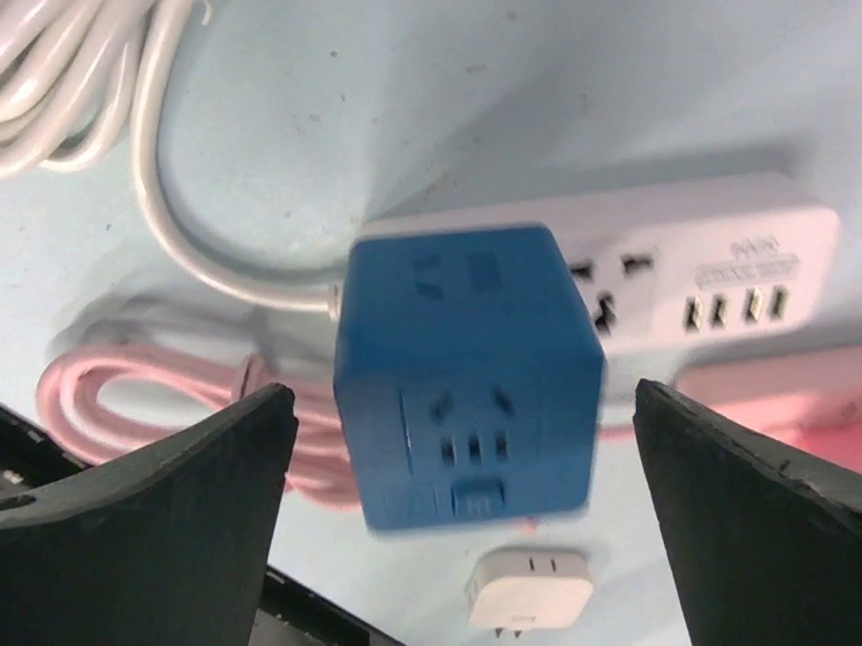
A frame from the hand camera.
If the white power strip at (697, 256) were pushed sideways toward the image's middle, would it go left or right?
left
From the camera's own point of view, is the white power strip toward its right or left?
right
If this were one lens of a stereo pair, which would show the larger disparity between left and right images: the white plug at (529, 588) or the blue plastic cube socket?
the blue plastic cube socket
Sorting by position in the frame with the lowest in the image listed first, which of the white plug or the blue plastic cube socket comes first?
the white plug
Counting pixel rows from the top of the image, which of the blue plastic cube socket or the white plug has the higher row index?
the white plug
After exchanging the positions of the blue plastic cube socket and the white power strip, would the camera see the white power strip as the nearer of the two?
yes
